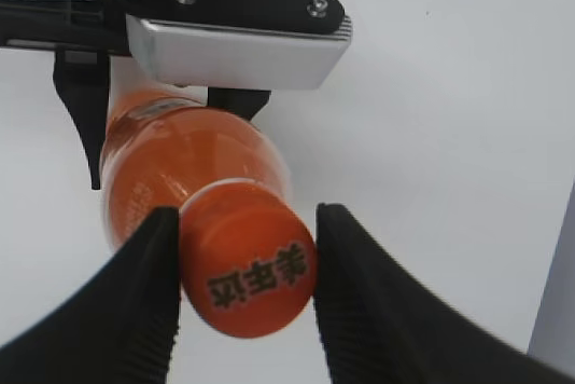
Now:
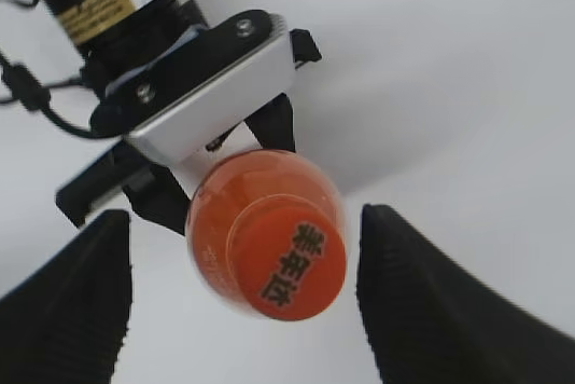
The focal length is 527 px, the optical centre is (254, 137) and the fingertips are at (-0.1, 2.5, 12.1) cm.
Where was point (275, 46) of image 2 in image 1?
[330, 46]
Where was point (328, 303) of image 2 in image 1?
[271, 331]
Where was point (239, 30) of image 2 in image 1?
[312, 6]
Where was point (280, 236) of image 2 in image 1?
[267, 240]
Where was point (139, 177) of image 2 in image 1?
[82, 51]
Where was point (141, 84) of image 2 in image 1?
out of view
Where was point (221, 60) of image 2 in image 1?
[277, 21]
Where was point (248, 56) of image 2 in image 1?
[302, 36]
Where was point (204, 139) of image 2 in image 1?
[200, 78]
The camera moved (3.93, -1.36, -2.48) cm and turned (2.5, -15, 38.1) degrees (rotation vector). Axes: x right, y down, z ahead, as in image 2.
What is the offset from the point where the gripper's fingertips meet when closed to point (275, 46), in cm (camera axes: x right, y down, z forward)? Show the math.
Same point in image 1: (330, 46)
Lens distortion: small
Corrected for the turn = (330, 46) rotated by (-2.5, 15, -38.1) degrees = (397, -11)
Parallax in x = 397 - 275 = 122 px
Pixels from centre = 397 - 254 = 143 px
Depth = (focal length × move right - pixels from centre × move ahead) / parallax = (527 × 3.93 - 143 × (-2.48)) / 122 = (2071.11 - (-354.64)) / 122 = 2425.75 / 122 = 19.9 cm
Right of the camera = (x - centre x) × depth / focal length = (275 - 254) × 19.9 / 527 = 0.8 cm
Down from the camera = (y - centre y) × depth / focal length = (46 - 137) × 19.9 / 527 = -3.4 cm
From the fingertips = (right, down, depth) - fingertips = (0.8, -3.4, 19.9) - (-0.1, 2.5, 12.1) = (0.9, -5.9, 7.8) cm
Between the fingers? no
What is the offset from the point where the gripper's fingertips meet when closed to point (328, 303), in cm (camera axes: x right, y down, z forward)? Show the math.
Same point in image 1: (271, 331)
Lens distortion: small
Corrected for the turn = (271, 331) rotated by (-2.5, 15, -38.1) degrees = (543, 268)
Parallax in x = 543 - 328 = 215 px
Pixels from centre = 543 - 254 = 289 px
Depth = (focal length × move right - pixels from centre × move ahead) / parallax = (527 × 3.93 - 289 × (-2.48)) / 215 = (2071.11 - (-716.72)) / 215 = 2787.83 / 215 = 13.0 cm
Right of the camera = (x - centre x) × depth / focal length = (328 - 254) × 13.0 / 527 = 1.8 cm
Down from the camera = (y - centre y) × depth / focal length = (303 - 137) × 13.0 / 527 = 4.1 cm
From the fingertips = (right, down, depth) - fingertips = (1.8, 4.1, 13.0) - (-0.1, 2.5, 12.1) = (1.9, 1.6, 0.9) cm
Between the fingers? maybe
